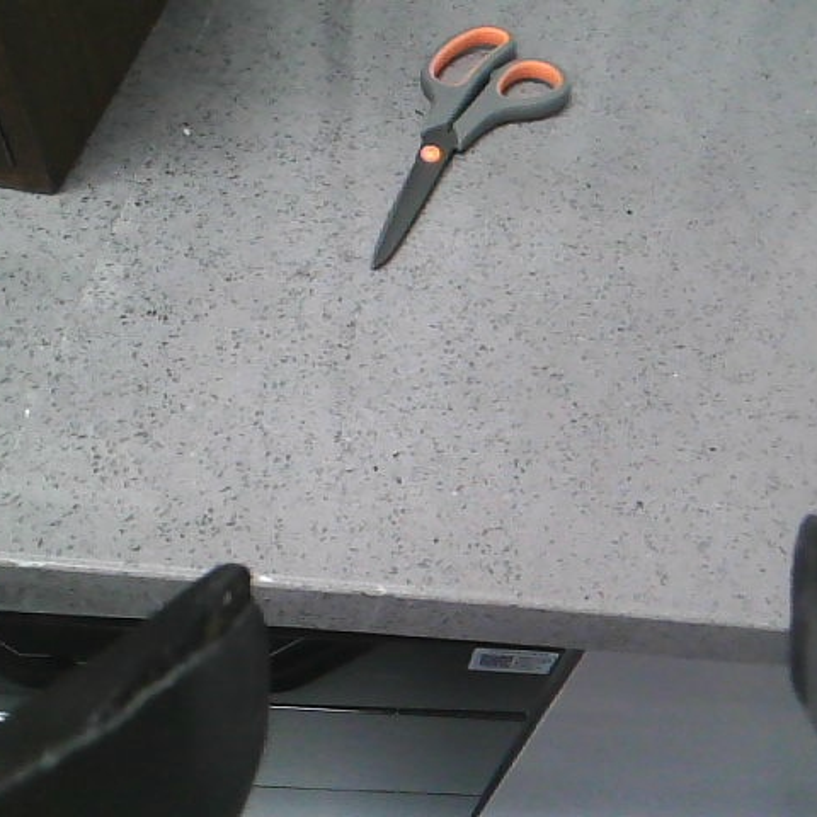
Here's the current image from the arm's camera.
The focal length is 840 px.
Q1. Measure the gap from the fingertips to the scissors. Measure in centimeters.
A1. 37.9

